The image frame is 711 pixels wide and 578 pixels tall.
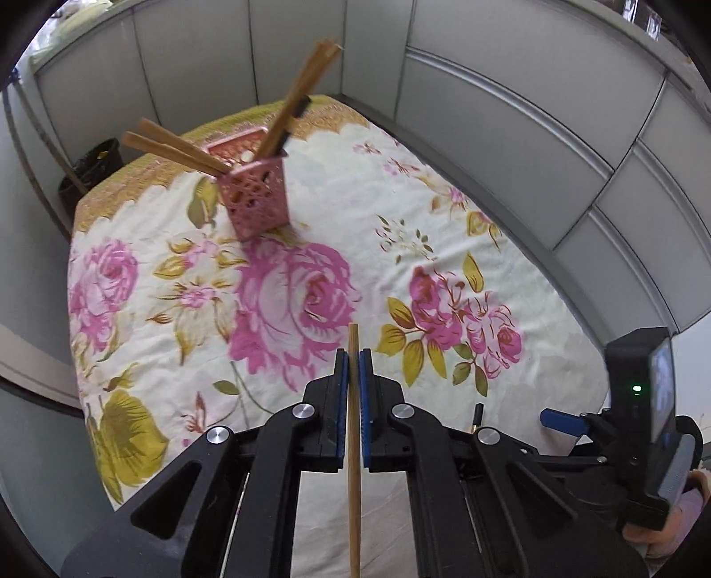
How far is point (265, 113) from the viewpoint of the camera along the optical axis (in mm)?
451

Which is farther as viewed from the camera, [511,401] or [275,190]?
[275,190]

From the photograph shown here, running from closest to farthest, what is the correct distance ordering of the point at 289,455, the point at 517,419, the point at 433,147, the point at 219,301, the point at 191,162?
the point at 289,455
the point at 191,162
the point at 517,419
the point at 219,301
the point at 433,147

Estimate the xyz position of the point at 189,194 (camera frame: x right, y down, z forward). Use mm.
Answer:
(-246, -142, 332)

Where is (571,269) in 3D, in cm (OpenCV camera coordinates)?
(60.4, -6.0, 59.0)

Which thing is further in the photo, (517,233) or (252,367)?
(517,233)

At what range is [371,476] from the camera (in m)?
0.19

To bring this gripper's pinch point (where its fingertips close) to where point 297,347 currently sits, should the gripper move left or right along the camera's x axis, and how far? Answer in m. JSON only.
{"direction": "left", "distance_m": 0.053}

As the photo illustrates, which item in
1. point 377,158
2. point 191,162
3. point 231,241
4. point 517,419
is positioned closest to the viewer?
point 191,162

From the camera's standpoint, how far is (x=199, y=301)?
258mm

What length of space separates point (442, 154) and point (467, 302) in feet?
2.43

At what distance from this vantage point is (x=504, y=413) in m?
0.22

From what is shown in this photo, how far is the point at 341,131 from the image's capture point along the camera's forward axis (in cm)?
42.8

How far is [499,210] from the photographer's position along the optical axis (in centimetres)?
75.0

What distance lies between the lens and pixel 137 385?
0.20 metres

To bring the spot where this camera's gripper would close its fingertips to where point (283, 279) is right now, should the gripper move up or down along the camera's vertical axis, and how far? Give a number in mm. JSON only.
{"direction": "up", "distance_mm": 46}

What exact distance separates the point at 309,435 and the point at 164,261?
0.31 m

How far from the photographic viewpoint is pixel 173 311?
0.25 metres

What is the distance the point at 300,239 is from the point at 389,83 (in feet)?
2.88

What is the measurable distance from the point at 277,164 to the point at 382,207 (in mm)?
151

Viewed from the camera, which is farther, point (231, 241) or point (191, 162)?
point (231, 241)

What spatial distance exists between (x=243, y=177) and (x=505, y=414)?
1.112 ft

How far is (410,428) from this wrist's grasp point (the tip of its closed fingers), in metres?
0.06

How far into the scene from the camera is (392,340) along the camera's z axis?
0.25 meters

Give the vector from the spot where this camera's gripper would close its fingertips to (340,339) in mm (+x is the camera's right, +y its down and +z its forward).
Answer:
(-14, 11, 120)

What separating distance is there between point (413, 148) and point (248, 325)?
964 mm

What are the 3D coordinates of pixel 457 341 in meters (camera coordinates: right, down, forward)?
(0.101, 0.050, 0.256)
